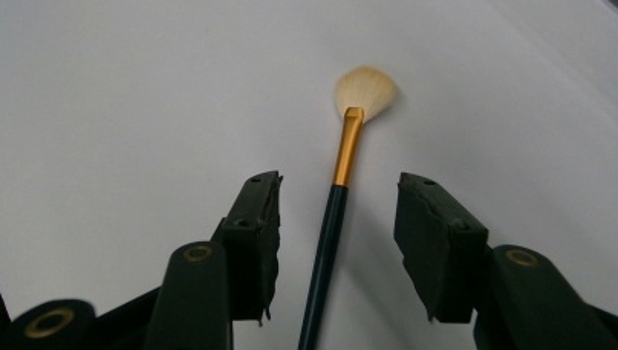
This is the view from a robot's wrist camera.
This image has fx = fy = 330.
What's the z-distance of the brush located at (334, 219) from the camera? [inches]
5.3 in

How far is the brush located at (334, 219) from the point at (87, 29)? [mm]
178 mm

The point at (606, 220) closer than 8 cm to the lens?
no

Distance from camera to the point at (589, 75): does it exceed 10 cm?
yes

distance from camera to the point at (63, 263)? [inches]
6.1 in

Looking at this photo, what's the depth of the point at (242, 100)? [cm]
15.9 cm

